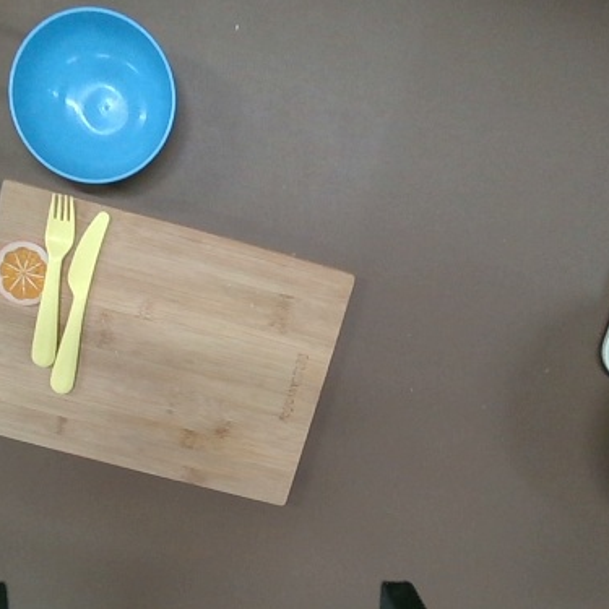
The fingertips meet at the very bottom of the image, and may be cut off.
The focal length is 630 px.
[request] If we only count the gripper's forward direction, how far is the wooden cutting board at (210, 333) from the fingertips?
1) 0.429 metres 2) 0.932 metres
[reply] 1
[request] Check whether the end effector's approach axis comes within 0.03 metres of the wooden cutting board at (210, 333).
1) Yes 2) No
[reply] 2
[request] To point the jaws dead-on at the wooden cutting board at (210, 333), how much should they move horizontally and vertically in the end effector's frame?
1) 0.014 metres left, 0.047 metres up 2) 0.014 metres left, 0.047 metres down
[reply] 1
